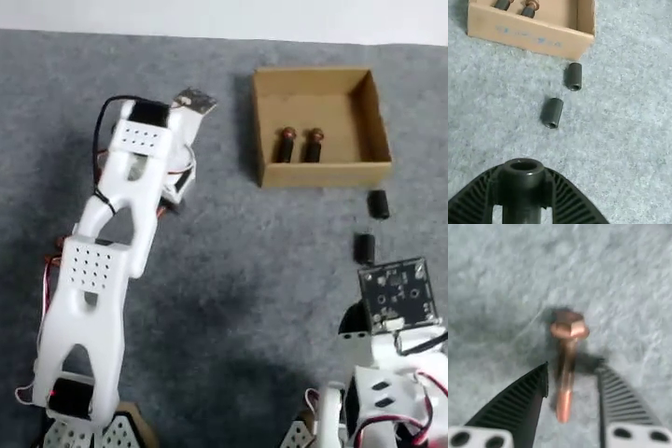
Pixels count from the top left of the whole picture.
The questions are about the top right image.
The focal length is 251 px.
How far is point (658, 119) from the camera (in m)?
0.352
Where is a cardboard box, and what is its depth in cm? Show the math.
Position in the image: (530, 38)
Opposite edges: (467, 26), (595, 26)
Size in the image = 595 - 467 = 128 px
Physical size ~ 15.7 cm
Distance = focal length * physical size / size in the image = 251 * 15.7 / 128 = 30.8 cm
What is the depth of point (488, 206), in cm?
9.5
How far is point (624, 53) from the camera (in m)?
0.380
